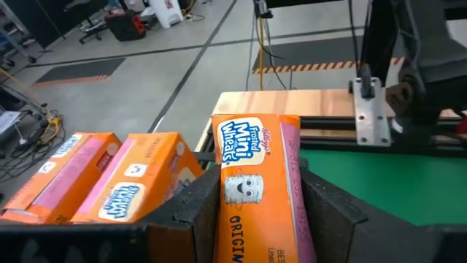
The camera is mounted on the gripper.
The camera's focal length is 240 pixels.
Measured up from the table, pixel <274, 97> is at 0 cm.
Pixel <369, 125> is 2 cm above the table.
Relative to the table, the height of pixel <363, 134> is 2 cm.
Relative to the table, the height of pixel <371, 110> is 2 cm.
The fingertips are 28 cm off the table.
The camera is 37 cm above the table.
